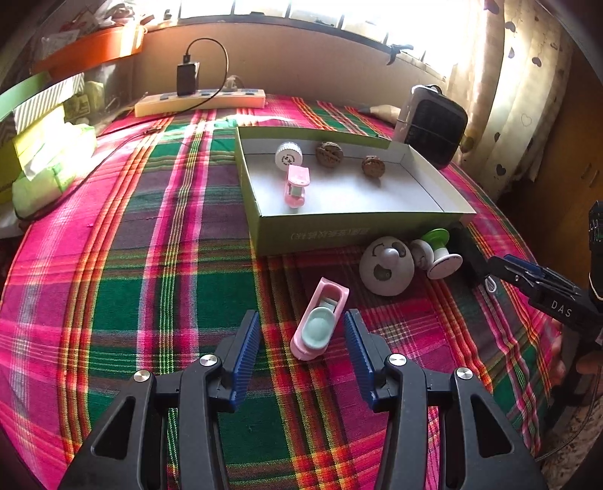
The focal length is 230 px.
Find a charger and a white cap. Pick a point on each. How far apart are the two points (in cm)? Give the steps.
Charger: pixel (187, 78), depth ≈ 29.1 cm
White cap: pixel (288, 155), depth ≈ 20.9 cm
Gap across the image ≈ 29.6 cm
Depth gap = 29.1 − 20.9 = 8.2 cm
Distance = √(gap across the image² + depth gap²) = √(29.6² + 8.2²) = 30.7 cm
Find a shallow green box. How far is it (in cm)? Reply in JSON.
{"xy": [339, 234], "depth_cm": 15.8}
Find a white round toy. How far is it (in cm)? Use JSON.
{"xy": [384, 268], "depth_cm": 14.9}
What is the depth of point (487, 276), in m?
0.163
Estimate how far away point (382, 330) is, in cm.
13.8
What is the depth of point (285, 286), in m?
0.145
